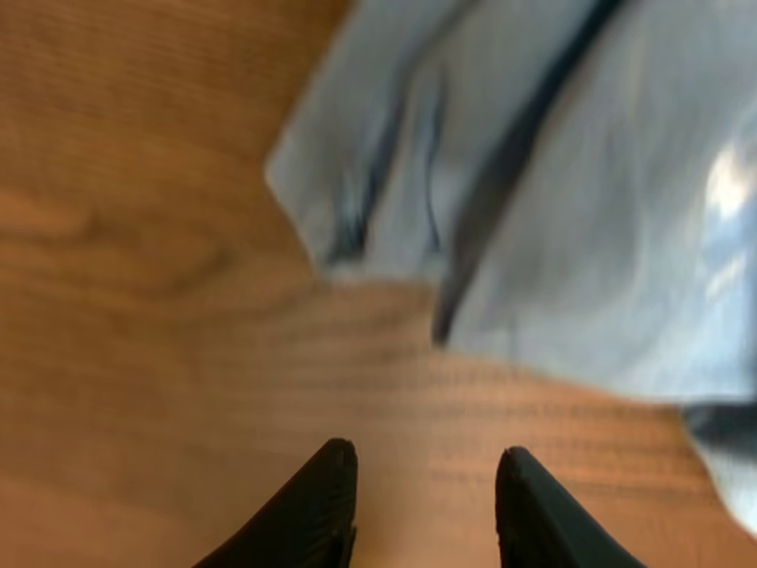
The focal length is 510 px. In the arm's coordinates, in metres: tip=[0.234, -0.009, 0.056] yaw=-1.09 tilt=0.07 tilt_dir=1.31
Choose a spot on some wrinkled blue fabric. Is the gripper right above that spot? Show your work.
Wrinkled blue fabric: at (655, 205)
Where the gripper would land: (439, 316)
Offset right in the image ~ 0.041 m
Offset up in the image ~ 0.045 m
Image right, in the arm's axes = (cos(yaw), sin(yaw)) = (cos(-1.09), sin(-1.09)) = (0.462, -0.887)
Image up, in the arm's axes = (-sin(yaw), cos(yaw)) = (0.887, 0.462)
Move = offset right * image right + offset up * image up = 0.041 * (0.462, -0.887) + 0.045 * (0.887, 0.462) = (0.059, -0.016) m
Target = tip + move = (0.234, -0.009) + (0.059, -0.016) = (0.293, -0.025) m
Length of the move = sqrt(0.059**2 + (-0.016)**2) = 0.061 m
Lined up (within 0.02 m)? 0.061 >= 0.02, so no
